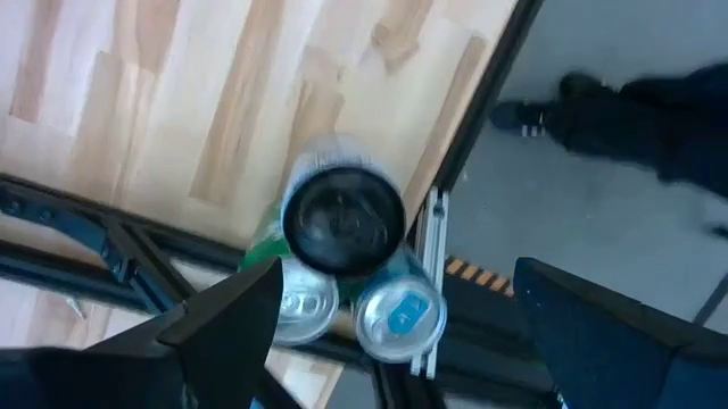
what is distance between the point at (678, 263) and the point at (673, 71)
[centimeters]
Approximately 76.0 cm.
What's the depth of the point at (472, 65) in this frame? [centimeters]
30.0 cm from the camera.
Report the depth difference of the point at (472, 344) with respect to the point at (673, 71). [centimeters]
Just about -84.7 cm.
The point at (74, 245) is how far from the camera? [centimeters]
Approximately 29.7 cm.
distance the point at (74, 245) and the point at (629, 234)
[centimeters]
~165.7 cm
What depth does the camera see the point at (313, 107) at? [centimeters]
Looks like 29.3 cm.
